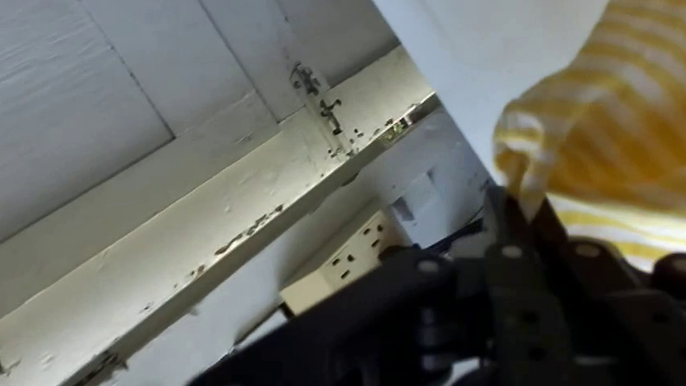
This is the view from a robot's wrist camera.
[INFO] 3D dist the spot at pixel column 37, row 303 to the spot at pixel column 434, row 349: 471 millimeters
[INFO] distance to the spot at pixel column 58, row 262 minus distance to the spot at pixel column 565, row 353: 437 millimeters
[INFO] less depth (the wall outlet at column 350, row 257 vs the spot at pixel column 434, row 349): the spot at pixel column 434, row 349
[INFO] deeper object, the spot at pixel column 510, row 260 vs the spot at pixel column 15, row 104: the spot at pixel column 15, row 104
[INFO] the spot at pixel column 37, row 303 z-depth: 511 millimeters
